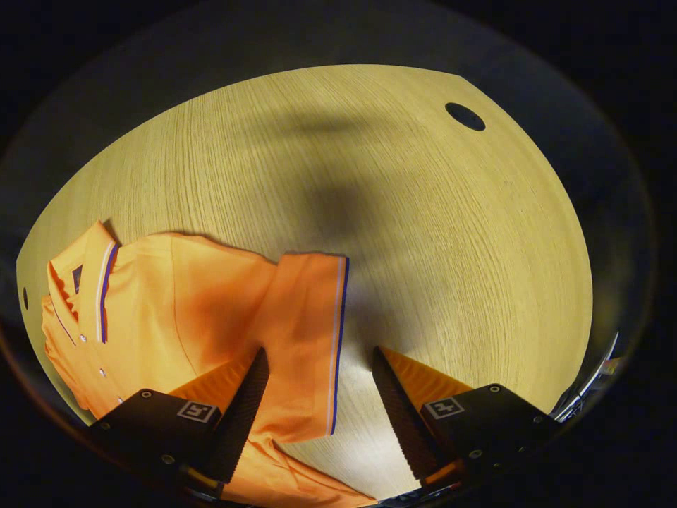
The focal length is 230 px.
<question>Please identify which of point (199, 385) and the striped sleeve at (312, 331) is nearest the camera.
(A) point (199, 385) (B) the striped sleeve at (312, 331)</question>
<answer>(A) point (199, 385)</answer>
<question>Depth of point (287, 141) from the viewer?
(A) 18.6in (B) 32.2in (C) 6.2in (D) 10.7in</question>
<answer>(C) 6.2in</answer>
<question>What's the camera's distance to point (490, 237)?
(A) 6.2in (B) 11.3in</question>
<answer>(A) 6.2in</answer>
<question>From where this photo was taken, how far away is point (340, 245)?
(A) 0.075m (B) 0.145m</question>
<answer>(B) 0.145m</answer>
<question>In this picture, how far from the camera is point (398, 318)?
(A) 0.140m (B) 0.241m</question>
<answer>(A) 0.140m</answer>
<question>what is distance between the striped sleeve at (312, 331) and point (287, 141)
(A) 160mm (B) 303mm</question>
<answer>(A) 160mm</answer>
